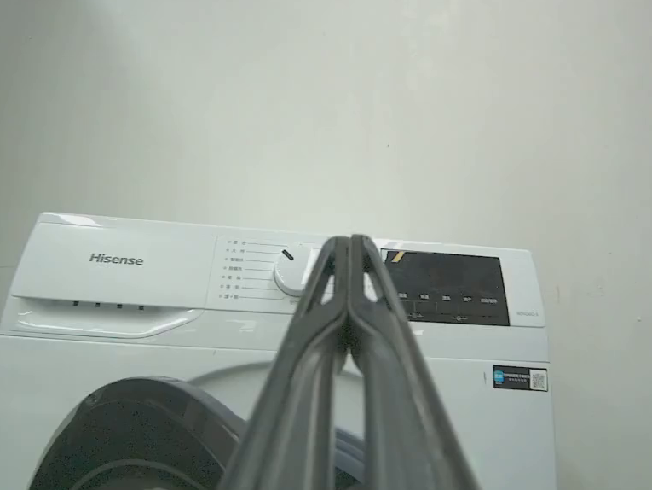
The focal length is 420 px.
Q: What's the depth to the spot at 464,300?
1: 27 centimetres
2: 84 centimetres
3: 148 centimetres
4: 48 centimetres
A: 4
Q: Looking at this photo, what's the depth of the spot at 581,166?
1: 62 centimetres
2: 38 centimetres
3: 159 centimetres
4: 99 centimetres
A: 4
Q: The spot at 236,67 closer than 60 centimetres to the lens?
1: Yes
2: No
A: 2
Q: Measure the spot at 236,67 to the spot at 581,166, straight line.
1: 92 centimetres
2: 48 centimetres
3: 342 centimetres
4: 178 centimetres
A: 1
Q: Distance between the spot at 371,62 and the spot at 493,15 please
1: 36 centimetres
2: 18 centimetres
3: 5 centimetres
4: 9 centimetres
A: 1
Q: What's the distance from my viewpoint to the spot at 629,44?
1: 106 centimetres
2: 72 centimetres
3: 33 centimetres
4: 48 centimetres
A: 1
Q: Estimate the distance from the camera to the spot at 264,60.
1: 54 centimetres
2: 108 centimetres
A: 2
